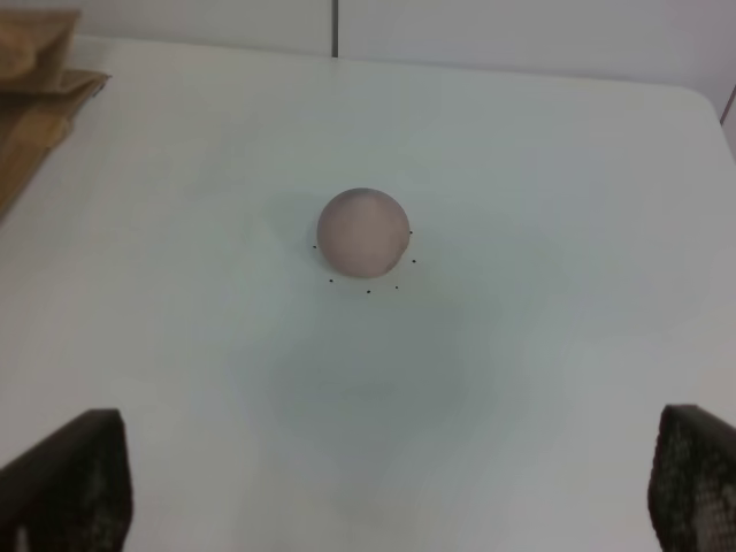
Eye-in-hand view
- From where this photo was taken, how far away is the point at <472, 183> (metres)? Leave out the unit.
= 0.582
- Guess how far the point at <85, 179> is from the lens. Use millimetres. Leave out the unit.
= 576
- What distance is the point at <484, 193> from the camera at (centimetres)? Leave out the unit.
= 57.4
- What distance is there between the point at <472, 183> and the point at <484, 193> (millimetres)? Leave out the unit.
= 16
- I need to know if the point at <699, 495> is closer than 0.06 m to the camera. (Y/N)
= N
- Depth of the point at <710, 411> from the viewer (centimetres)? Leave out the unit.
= 44.2
